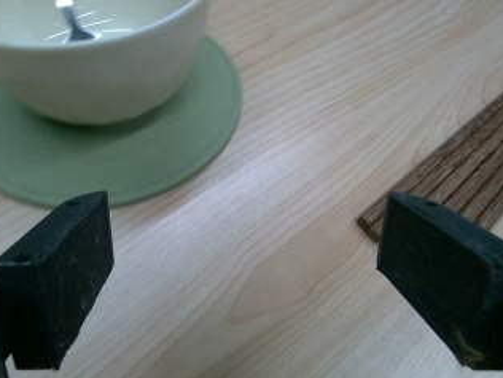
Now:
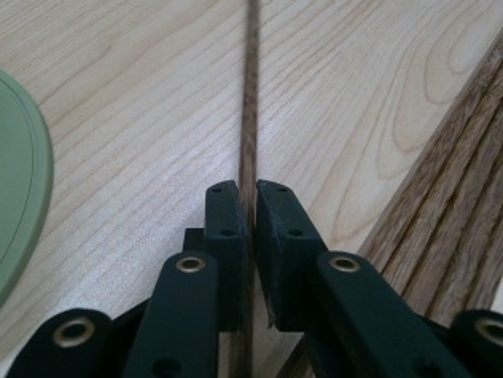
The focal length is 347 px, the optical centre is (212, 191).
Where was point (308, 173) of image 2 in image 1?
[399, 127]
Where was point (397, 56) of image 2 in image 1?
[465, 74]
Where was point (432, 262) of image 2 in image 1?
[473, 184]
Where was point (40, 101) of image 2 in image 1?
[231, 56]
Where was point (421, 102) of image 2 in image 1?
[478, 103]
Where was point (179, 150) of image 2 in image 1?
[319, 100]
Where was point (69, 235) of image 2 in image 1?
[253, 130]
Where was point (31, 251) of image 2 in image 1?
[232, 133]
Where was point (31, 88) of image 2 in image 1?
[223, 49]
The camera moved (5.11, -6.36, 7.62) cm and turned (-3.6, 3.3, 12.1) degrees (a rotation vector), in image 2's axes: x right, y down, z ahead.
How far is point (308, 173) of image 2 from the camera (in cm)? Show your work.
In image 1: (399, 127)
Lens distortion: small
With the camera's turn undone = (399, 127) rotated by (3.6, -3.3, -12.1) degrees = (358, 71)
Shift in y = 71 - 173 = -102 px
Pixels from centre = 71 - 191 = -120 px
Depth = (focal length * move down - pixels from centre * move ahead) / shift = (347 * (-6.36) - (-120) * 7.62) / (-102) = (-2206.92 - (-914.4)) / (-102) = -1292.52 / (-102) = 12.7 cm
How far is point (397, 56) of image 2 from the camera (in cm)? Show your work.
In image 1: (465, 74)
Lens distortion: small
With the camera's turn undone = (465, 74) rotated by (3.6, -3.3, -12.1) degrees = (411, 6)
Shift in y = 6 - 56 = -50 px
Pixels from centre = 6 - 191 = -185 px
Depth = (focal length * move down - pixels from centre * move ahead) / shift = (347 * (-6.36) - (-185) * 7.62) / (-50) = (-2206.92 - (-1409.7)) / (-50) = -797.22 / (-50) = 15.9 cm
